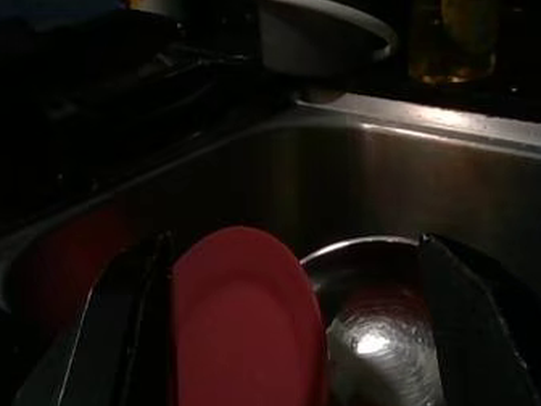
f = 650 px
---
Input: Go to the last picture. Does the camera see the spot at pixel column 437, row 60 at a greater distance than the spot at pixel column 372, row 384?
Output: Yes.
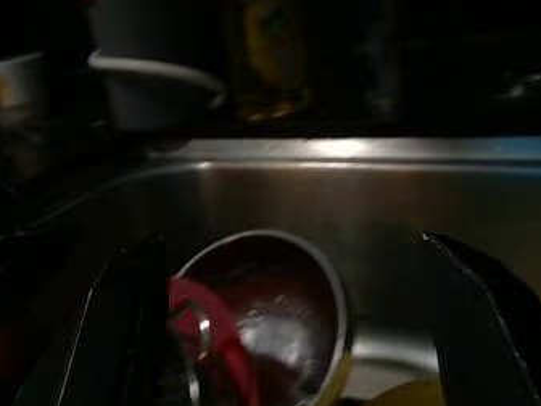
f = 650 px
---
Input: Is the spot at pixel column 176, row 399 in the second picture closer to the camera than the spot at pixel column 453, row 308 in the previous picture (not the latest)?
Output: No.
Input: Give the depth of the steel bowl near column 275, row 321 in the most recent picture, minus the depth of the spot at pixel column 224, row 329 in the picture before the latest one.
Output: 0.087 m.
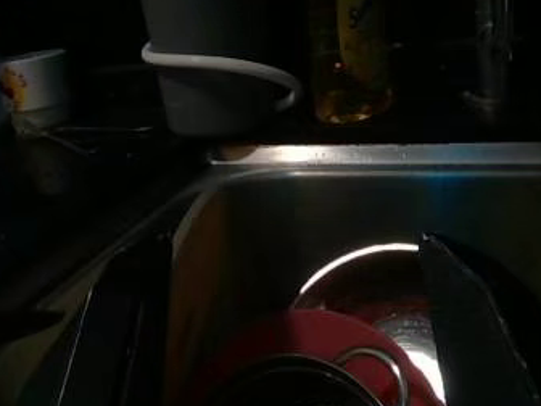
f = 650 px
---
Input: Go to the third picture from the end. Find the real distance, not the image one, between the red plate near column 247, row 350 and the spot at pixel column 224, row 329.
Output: 0.023 m.
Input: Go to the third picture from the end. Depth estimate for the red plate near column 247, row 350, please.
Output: 0.394 m.
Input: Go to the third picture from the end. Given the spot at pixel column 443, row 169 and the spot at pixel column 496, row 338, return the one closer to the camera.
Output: The spot at pixel column 496, row 338.
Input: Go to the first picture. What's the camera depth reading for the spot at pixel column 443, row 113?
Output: 0.522 m.
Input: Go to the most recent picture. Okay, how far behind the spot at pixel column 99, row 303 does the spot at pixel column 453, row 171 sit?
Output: 0.421 m.
